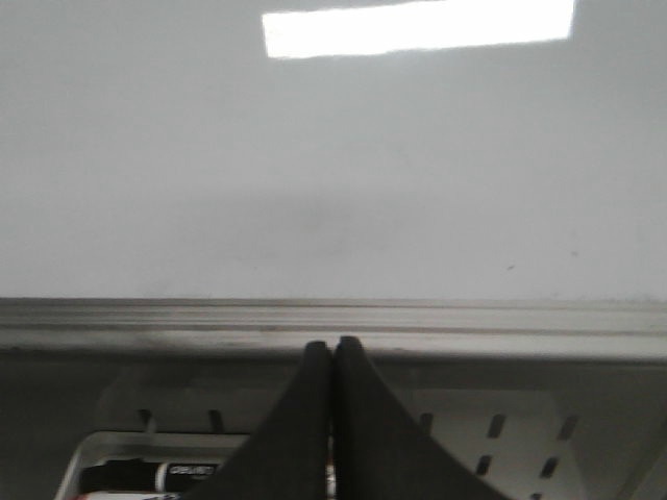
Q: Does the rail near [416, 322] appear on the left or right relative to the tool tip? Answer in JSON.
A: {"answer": "right"}
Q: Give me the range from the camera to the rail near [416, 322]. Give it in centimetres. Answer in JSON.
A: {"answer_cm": 18.1}
